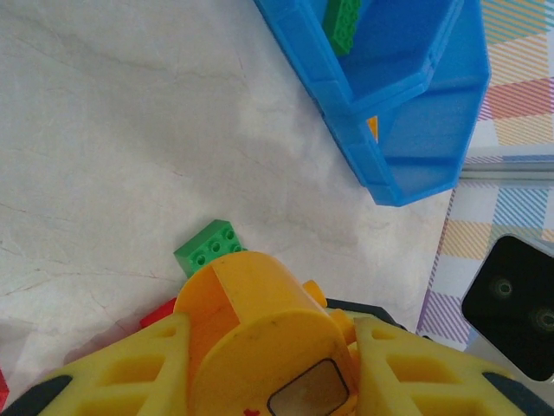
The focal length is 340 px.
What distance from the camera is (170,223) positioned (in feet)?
0.858

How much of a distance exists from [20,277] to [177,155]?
0.128 metres

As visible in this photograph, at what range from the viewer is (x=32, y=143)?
0.193 metres

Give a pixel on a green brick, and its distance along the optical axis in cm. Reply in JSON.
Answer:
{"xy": [209, 245], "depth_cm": 26.6}

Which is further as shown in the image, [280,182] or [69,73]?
[280,182]

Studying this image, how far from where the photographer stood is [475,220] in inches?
29.78

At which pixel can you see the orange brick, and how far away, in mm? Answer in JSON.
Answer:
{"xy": [260, 299], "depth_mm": 75}

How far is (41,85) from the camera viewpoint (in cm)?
19.5

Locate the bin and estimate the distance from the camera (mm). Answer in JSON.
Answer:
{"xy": [407, 147], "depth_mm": 465}

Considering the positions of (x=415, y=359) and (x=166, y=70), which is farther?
(x=166, y=70)

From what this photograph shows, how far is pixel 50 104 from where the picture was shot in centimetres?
19.8

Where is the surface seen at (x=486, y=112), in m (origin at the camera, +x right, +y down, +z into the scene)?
(0.402, -0.181, 0.629)

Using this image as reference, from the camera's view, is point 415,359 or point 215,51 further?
point 215,51

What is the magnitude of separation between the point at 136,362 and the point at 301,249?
318 millimetres

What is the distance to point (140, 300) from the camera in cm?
24.9

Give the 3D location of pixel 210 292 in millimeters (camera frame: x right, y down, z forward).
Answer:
(-16, 22, 88)

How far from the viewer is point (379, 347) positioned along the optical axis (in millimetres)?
72

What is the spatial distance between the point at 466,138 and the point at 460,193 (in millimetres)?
436

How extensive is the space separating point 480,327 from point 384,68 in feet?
0.897

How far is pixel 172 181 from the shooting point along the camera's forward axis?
26.0 centimetres
